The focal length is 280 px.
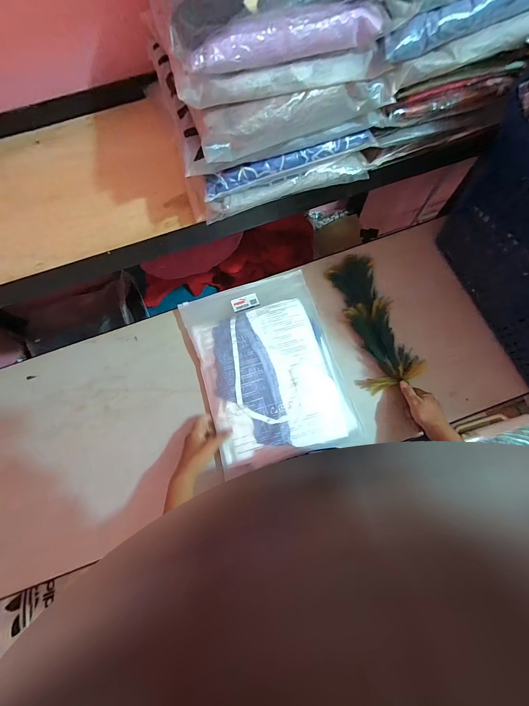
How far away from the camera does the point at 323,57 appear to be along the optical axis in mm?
353

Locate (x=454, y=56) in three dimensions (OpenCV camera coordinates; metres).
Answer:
(0.248, -0.386, 0.369)

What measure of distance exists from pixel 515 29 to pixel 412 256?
1.225ft

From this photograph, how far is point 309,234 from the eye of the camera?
1.004m

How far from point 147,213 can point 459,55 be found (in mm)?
522

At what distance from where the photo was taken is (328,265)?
65.4 cm

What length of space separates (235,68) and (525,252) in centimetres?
51.5

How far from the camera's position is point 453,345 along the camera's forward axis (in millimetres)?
685

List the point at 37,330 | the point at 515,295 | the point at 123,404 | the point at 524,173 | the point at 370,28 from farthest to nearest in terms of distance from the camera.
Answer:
the point at 37,330
the point at 123,404
the point at 515,295
the point at 524,173
the point at 370,28

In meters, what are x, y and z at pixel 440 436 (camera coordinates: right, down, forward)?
(0.298, 0.142, 0.479)

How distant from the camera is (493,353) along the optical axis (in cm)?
63.1

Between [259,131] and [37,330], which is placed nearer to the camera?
[259,131]

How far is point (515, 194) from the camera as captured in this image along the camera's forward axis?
0.448m

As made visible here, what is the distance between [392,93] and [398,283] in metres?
0.415

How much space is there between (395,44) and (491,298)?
46.8 centimetres

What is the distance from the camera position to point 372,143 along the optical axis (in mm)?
456

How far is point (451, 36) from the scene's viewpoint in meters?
0.351

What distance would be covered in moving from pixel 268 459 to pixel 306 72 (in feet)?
1.914

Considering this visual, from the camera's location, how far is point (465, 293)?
2.113 feet

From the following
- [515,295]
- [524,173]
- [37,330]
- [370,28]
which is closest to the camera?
[370,28]

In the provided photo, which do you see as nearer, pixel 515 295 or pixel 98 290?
pixel 515 295

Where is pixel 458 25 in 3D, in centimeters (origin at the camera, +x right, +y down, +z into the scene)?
(23.5, -39.6, 34.2)

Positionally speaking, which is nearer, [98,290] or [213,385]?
[213,385]
